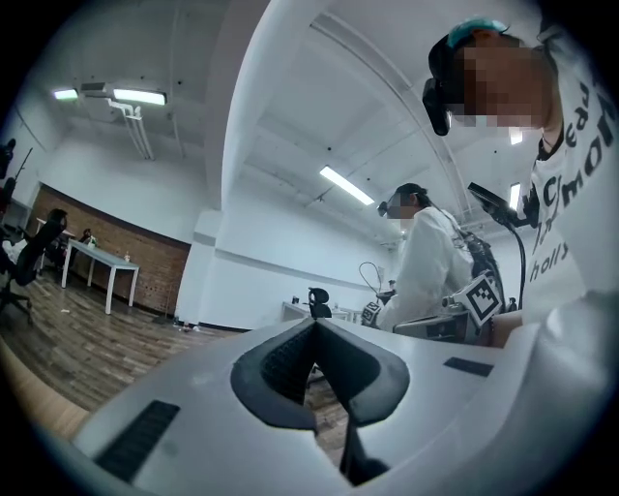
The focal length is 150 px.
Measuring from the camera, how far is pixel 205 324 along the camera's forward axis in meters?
2.139

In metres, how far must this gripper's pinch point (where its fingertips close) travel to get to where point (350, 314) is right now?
3.627

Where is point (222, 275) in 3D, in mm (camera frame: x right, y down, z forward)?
(-1705, 524, 2489)

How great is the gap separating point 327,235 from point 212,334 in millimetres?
3321

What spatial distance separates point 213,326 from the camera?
2.204 meters

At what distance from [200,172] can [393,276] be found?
6514 mm

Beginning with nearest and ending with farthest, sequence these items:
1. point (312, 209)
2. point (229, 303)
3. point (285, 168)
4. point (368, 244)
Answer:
point (229, 303), point (285, 168), point (312, 209), point (368, 244)

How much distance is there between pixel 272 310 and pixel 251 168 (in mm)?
2971

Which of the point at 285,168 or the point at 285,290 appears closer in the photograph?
the point at 285,168

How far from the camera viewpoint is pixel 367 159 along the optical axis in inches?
93.70

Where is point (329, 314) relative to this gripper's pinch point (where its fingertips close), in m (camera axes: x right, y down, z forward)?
(0.138, 0.545, 1.136)

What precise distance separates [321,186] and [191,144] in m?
2.826

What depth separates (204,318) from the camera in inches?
84.82

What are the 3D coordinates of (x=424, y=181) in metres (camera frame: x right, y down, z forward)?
(2.325, -1.391, 2.484)

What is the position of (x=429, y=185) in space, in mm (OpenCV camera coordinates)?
(2511, -1344, 2518)

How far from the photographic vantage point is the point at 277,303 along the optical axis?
2.979 meters

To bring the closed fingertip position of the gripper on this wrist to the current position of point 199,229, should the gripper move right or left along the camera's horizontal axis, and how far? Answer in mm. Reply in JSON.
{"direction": "left", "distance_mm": 1931}

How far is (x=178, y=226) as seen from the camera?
2.077 meters

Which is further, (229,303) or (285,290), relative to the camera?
(285,290)

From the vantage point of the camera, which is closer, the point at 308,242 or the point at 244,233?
the point at 244,233

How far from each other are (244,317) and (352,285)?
118.88 inches

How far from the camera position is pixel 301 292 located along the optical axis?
3328 millimetres

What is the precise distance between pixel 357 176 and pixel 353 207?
3.346 feet

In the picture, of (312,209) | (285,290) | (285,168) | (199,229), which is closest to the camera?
(199,229)

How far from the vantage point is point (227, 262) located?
2.579 meters

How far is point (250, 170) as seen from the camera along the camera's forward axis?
2.674 metres

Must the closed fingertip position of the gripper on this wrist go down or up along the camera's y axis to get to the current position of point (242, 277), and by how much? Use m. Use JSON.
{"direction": "down", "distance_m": 0.530}
